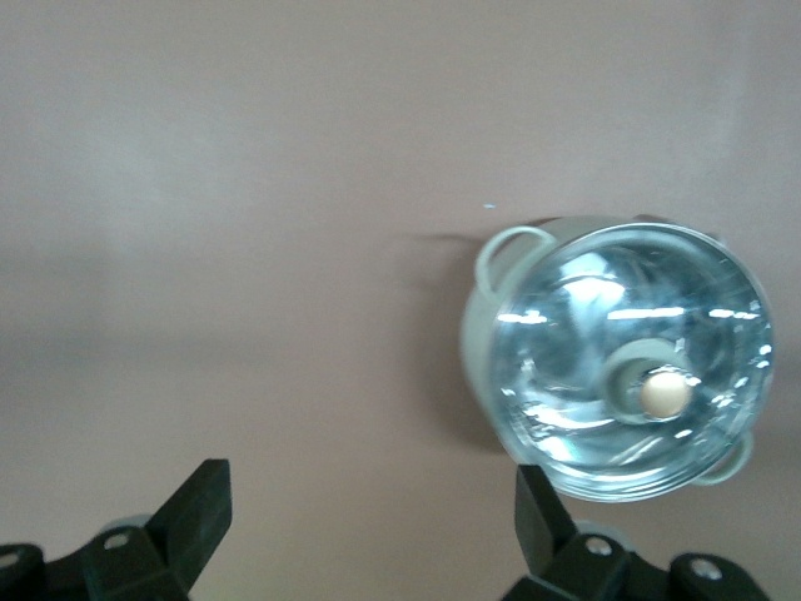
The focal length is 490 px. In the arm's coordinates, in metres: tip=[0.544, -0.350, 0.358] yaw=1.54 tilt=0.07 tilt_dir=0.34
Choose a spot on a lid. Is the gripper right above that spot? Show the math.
Lid: at (632, 351)
Spot straight below the gripper: (386, 311)
Error right in the picture ~ 0.185 m
Error up in the picture ~ -0.005 m
Picture right, in the arm's axes = (cos(yaw), sin(yaw)) = (cos(1.54), sin(1.54)) = (0.031, 1.000)
Picture up, in the arm's axes = (-sin(yaw), cos(yaw)) = (-1.000, 0.031)
Move = error right * picture right + error up * picture up = 0.185 * (0.031, 1.000) + (-0.005) * (-1.000, 0.031) = (0.011, 0.185) m
New position = tip + move = (0.544, -0.350) + (0.011, 0.185) = (0.555, -0.165) m
Length of the move = sqrt(0.011**2 + 0.185**2) = 0.185 m
Lined up (within 0.02 m)? 0.185 >= 0.02, so no
